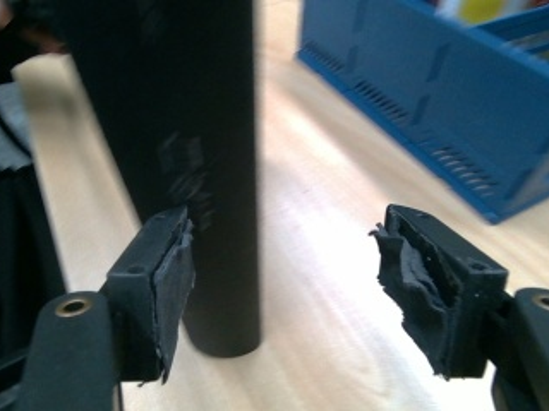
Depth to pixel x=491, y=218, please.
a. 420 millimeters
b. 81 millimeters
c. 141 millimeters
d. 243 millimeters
d. 243 millimeters

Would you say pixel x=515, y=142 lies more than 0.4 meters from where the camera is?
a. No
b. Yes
a. No

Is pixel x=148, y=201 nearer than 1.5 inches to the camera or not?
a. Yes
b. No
b. No

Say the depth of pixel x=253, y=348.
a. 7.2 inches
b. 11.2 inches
a. 7.2 inches

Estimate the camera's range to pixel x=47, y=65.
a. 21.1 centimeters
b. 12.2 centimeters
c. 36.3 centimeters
c. 36.3 centimeters

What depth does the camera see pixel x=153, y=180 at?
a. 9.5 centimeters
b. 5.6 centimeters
a. 9.5 centimeters

